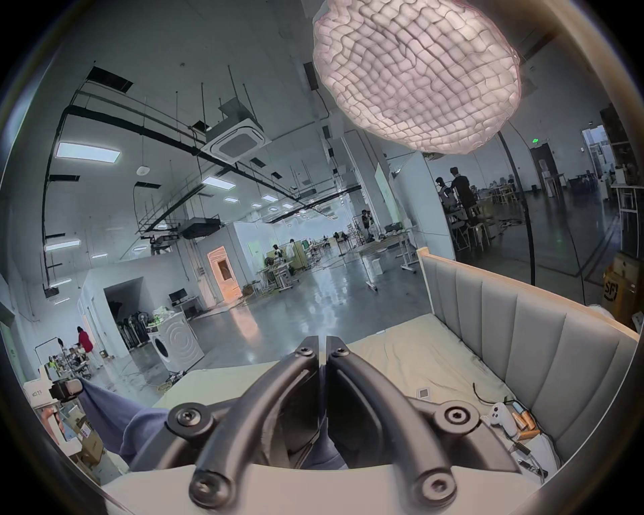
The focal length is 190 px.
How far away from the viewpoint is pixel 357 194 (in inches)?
226.52

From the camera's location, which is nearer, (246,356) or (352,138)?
(246,356)

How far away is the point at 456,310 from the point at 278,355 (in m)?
2.089

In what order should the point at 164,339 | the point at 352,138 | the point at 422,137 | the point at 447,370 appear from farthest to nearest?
1. the point at 352,138
2. the point at 164,339
3. the point at 422,137
4. the point at 447,370

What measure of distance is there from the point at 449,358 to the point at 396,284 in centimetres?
235.2

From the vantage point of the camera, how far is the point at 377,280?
3.442 meters

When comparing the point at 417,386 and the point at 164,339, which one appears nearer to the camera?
the point at 417,386

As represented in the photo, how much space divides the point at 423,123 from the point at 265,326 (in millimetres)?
3505

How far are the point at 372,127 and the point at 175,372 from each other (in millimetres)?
3591

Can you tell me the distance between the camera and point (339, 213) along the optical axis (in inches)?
240.31

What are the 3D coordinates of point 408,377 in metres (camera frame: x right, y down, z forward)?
(0.344, 0.478, 0.610)

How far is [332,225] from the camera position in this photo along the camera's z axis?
618.3 centimetres

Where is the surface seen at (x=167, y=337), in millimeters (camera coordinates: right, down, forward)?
(-2367, 1229, 2116)

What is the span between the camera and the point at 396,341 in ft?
2.863

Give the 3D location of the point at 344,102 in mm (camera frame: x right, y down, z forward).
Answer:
(104, -714, 679)

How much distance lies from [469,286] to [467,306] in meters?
0.073

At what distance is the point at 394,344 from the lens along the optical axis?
33.67 inches

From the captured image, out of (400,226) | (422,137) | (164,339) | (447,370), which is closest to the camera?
(447,370)

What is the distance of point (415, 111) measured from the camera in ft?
1.824

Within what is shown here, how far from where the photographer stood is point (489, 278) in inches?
15.80

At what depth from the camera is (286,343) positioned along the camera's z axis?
2.328 metres

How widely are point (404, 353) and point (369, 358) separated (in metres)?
0.176

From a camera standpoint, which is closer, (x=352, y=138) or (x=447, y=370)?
(x=447, y=370)
